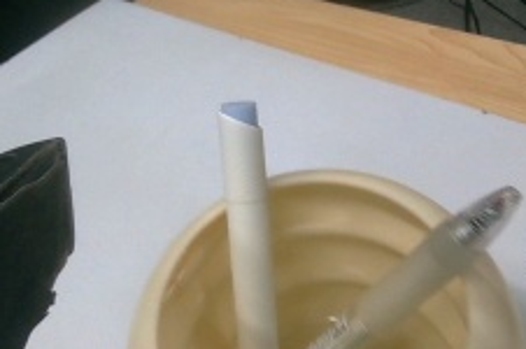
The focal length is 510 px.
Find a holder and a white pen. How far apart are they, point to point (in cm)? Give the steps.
Holder: at (478, 319), depth ≈ 11.4 cm
White pen: at (247, 240), depth ≈ 14.6 cm
Offset across the image ≈ 5.4 cm
Depth offset = 14.6 − 11.4 = 3.2 cm
Distance = √(offset across the image² + depth offset²) = √(5.4² + 3.2²) = 6.3 cm
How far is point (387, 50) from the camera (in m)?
0.391
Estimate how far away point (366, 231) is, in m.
0.171
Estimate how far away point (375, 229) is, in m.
0.167
